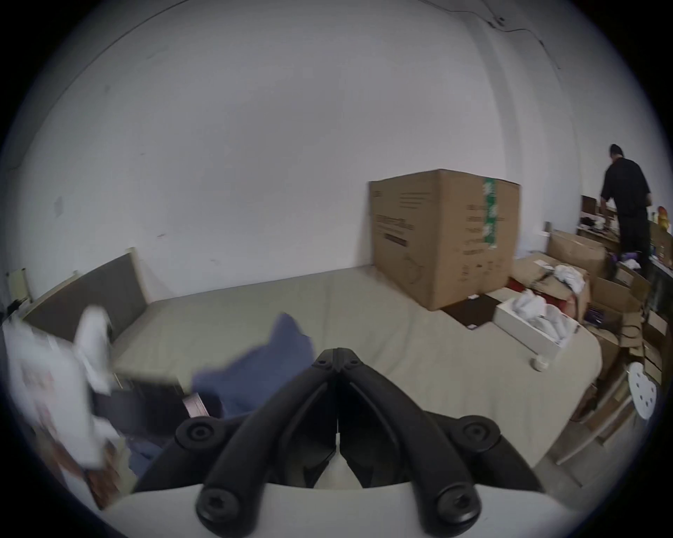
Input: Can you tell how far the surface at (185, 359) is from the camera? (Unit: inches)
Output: 19
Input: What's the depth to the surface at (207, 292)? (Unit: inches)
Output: 40
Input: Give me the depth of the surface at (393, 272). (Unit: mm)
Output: 956
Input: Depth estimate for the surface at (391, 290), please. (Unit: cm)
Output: 85
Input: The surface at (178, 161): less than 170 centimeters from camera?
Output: yep
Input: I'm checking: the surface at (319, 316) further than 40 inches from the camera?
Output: nope
